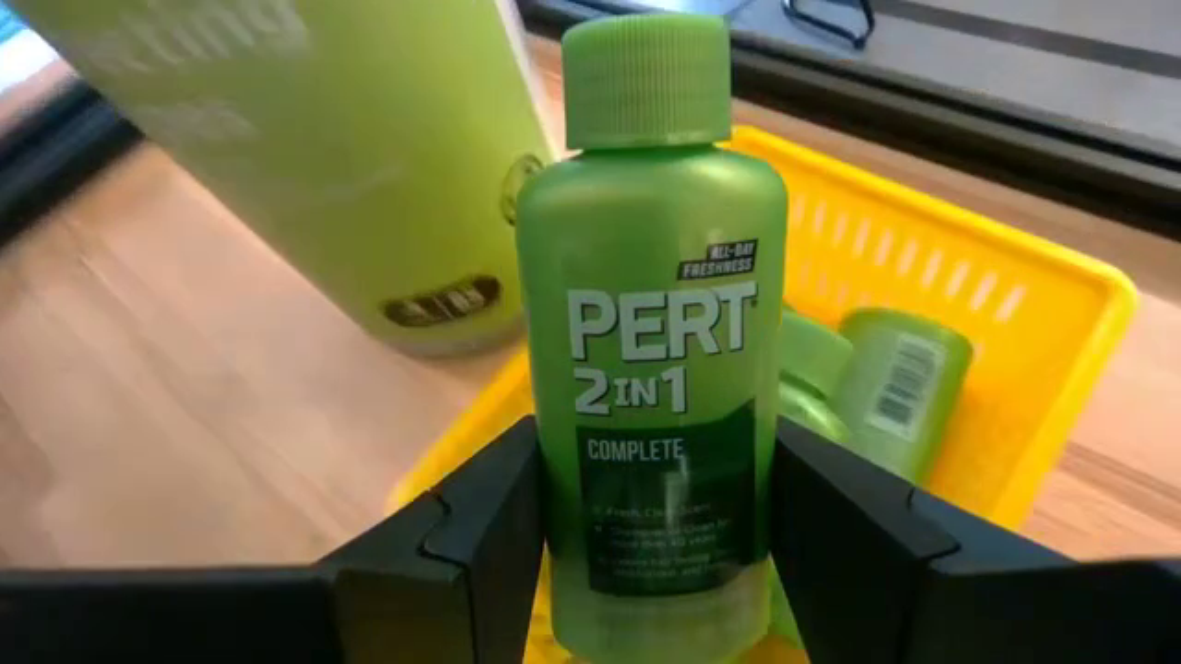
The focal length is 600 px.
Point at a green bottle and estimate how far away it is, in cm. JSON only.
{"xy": [650, 227], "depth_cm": 7.5}
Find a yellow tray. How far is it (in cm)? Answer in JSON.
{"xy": [888, 248], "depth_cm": 17.4}
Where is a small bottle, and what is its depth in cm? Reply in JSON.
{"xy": [895, 397], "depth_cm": 15.7}
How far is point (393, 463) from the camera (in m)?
0.22
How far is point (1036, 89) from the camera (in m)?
1.33
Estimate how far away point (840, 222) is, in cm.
17.9
